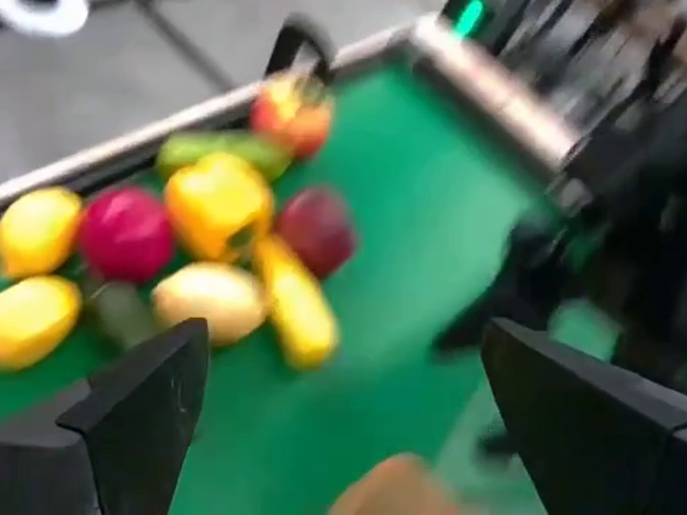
**Question:** To separate the orange-red tomato @ 292,118 from the green cucumber by inserting the gripper between them, on which side of the orange-red tomato @ 292,118 does it enter in the image, left or right?
**Answer:** left

**Question:** In a top-to-bottom list of what's in the photo, would the red apple be placed ahead of the orange-red tomato @ 292,118?
**Answer:** no

**Question:** Scrolling through this picture from its lower end, which of the orange-red tomato @ 292,118 or the darker red fruit @ 315,229 do you come across first?
**Answer:** the darker red fruit

**Question:** In the camera image, does the red apple fail to be on the gripper's right?
**Answer:** yes

**Question:** If the yellow lemon stays put and the yellow pepper @ 219,202 is nudged sideways toward it, is the yellow pepper @ 219,202 nudged right or left?
**Answer:** left

